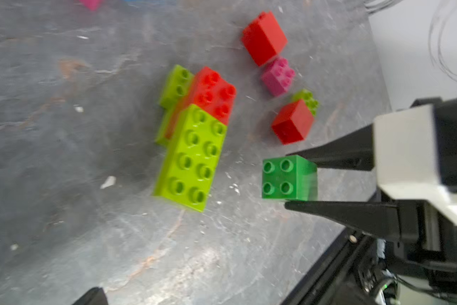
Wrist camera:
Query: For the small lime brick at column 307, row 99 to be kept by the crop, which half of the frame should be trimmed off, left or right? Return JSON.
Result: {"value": "left"}
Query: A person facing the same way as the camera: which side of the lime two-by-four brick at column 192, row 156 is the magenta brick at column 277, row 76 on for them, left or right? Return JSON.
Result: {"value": "right"}
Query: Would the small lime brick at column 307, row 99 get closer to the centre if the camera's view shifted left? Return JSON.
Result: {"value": "no"}
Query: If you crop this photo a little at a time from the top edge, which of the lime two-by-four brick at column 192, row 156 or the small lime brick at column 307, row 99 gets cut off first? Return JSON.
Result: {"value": "the small lime brick"}
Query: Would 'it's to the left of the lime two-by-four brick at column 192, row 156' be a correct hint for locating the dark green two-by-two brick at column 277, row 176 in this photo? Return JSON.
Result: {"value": "no"}
